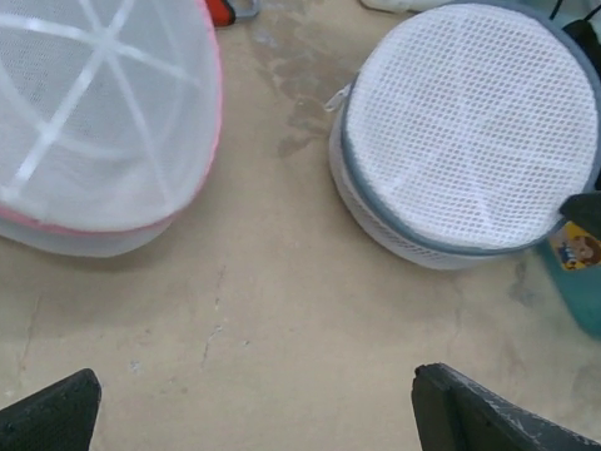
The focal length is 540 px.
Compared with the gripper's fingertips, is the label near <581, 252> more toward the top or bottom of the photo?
top

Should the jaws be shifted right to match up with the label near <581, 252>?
yes

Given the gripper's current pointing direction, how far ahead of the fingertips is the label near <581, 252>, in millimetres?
243 mm

